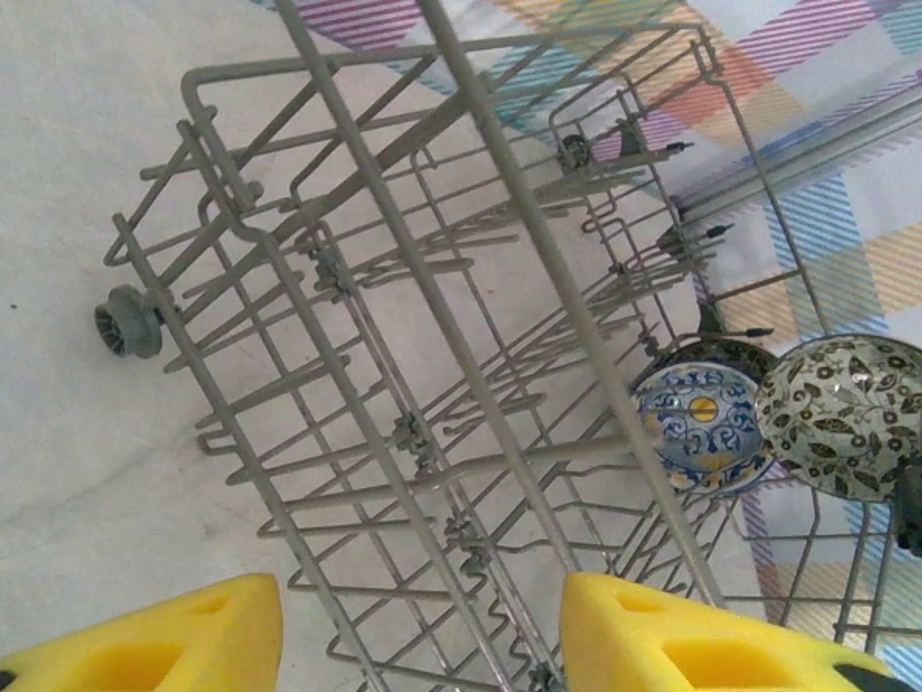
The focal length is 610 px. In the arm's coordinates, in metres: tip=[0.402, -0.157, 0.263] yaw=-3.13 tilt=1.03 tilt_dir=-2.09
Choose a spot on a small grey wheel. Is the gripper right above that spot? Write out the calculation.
Small grey wheel: at (126, 324)
Going straight down, the gripper lands at: (66, 617)
Error right in the picture: about -0.006 m (measured in the arm's xy plane; from this camera angle, the point appears right of the landing spot)
Error up in the picture: about 0.123 m
Picture right, in the arm's axes = (cos(yaw), sin(yaw)) = (cos(-3.13), sin(-3.13)) = (-1.000, -0.012)
Picture up, in the arm's axes = (-sin(yaw), cos(yaw)) = (0.012, -1.000)
Move = error right * picture right + error up * picture up = -0.006 * (-1.000, -0.012) + 0.123 * (0.012, -1.000) = (0.007, -0.123) m
Target = tip + move = (0.402, -0.157) + (0.007, -0.123) = (0.409, -0.280) m
Length of the move = sqrt(0.007^2 + (-0.123)^2) = 0.123 m
Lined up (within 0.02 m)? 0.123 >= 0.02, so no
